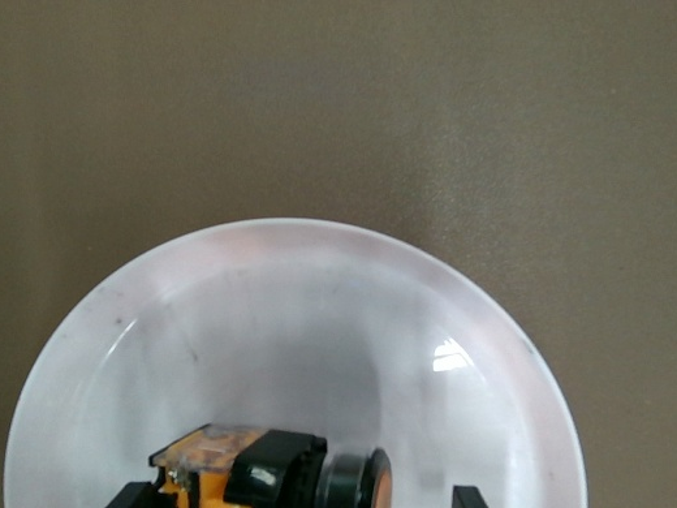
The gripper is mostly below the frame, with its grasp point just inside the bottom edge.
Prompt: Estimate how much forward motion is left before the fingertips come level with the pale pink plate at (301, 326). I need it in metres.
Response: 0.012 metres

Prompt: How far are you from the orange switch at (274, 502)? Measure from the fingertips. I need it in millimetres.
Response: 32 millimetres

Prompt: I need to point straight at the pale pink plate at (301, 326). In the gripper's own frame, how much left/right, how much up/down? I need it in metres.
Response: Left 0.003 metres; up 0.055 metres

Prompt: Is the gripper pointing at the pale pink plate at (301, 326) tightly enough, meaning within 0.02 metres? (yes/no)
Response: No

